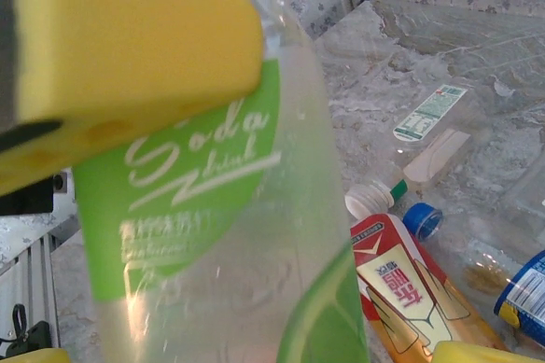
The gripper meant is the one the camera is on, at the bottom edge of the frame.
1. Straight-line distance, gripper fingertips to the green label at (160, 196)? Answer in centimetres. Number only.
5.2
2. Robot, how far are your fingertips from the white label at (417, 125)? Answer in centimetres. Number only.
31.8
